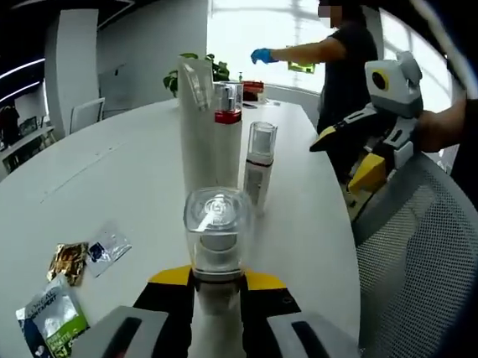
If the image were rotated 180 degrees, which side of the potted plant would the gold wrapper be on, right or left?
right
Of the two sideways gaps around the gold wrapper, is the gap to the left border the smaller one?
yes
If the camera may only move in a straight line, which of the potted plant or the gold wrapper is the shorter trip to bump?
the gold wrapper
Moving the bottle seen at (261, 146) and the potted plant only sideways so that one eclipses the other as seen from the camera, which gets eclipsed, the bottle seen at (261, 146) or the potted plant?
the potted plant
